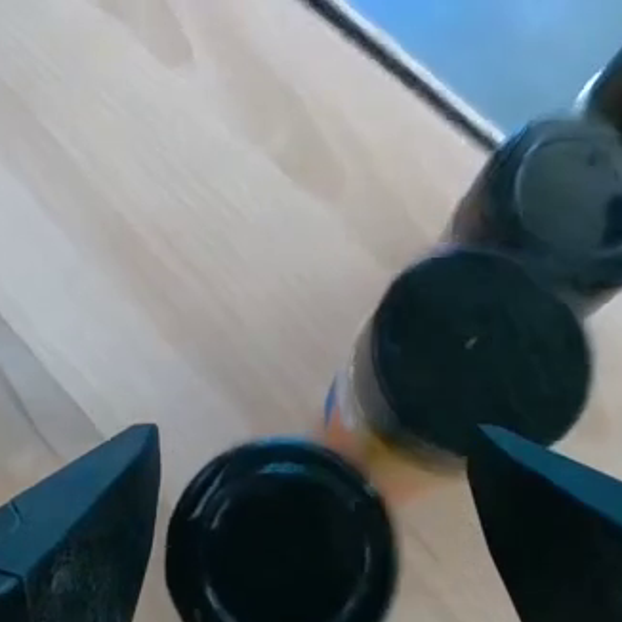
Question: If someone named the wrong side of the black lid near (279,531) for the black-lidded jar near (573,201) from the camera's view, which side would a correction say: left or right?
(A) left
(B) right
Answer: B

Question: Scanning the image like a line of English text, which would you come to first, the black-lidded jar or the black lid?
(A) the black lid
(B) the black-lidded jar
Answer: A

